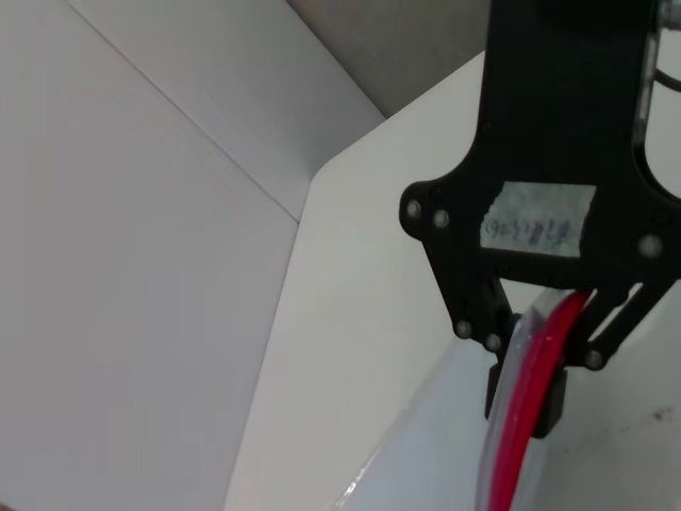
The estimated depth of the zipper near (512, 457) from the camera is 5.8 inches.
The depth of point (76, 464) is 15.3 inches.
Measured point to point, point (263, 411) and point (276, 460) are 2.2 inches apart.
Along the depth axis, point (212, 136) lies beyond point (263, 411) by 4.1 inches.
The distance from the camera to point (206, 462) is 18.1 inches.
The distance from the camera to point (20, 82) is 18.2 inches.
